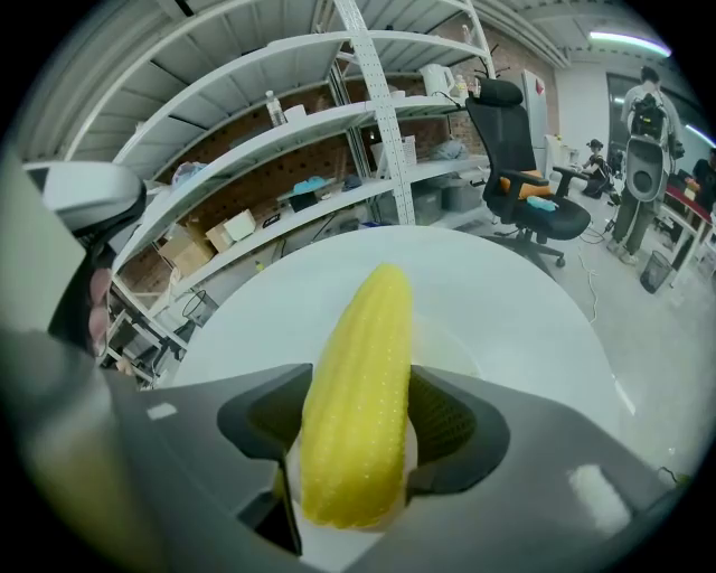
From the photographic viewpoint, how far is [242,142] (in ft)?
1.70

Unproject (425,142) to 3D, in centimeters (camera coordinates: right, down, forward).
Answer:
(62.4, -131.4, 123.9)

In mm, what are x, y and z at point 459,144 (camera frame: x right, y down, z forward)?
(682, -942, 849)

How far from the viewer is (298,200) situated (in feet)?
2.67

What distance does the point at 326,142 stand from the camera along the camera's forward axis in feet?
3.52

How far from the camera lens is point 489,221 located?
4.179ft

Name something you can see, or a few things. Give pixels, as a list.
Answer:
- white plate [454,349]

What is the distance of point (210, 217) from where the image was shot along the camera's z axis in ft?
3.56

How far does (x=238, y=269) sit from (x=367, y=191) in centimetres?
128.6

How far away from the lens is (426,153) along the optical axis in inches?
51.45

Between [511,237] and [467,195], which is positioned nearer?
[511,237]

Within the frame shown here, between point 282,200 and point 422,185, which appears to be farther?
point 282,200

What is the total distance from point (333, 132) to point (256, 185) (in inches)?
28.07

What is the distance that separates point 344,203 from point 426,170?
1.780ft

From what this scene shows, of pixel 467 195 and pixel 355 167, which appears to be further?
pixel 355 167

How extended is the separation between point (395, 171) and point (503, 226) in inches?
45.20

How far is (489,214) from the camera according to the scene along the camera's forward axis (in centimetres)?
114.6

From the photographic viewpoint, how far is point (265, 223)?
2.845ft
